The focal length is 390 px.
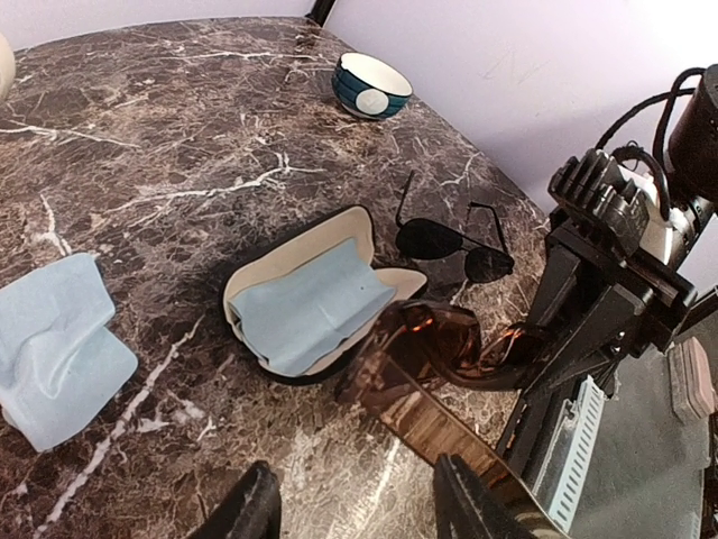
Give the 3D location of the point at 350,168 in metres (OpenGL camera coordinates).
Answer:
(0.001, 0.117, -0.430)

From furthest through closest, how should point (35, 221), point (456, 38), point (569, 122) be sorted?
point (456, 38) → point (569, 122) → point (35, 221)

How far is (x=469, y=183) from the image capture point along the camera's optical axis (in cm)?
54.1

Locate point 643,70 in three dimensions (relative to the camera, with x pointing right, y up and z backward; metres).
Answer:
(0.492, 0.336, -0.452)

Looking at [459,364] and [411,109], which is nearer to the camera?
[459,364]

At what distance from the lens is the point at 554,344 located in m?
0.182

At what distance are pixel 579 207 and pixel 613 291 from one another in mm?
72

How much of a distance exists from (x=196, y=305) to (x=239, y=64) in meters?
0.380

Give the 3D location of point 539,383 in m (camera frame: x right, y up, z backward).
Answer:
(0.099, -0.058, -0.179)

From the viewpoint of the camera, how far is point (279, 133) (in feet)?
1.361

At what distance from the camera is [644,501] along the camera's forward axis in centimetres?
32.9

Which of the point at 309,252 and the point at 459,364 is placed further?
the point at 309,252

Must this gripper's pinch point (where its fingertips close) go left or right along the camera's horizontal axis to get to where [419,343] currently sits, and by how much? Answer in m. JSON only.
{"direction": "right", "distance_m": 0.021}

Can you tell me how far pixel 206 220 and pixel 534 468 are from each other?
36.9cm

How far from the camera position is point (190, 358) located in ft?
0.778

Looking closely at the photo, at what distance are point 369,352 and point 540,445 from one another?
0.306m

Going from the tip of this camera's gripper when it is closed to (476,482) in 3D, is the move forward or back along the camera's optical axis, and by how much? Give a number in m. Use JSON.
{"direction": "back", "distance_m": 0.017}

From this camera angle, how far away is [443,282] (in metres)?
0.389

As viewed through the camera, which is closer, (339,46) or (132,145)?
(132,145)

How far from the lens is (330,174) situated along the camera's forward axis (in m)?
0.410

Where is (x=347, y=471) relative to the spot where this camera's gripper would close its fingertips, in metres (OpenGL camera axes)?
(-0.004, -0.082, -0.146)

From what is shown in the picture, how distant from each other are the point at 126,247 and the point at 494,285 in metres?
0.376

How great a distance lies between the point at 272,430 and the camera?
9.23 inches

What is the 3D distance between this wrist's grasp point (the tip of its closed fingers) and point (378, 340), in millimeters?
42

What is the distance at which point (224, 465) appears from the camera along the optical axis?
0.683 feet

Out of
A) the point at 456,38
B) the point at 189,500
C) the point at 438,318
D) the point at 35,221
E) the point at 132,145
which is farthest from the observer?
the point at 456,38

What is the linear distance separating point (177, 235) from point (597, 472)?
483 mm
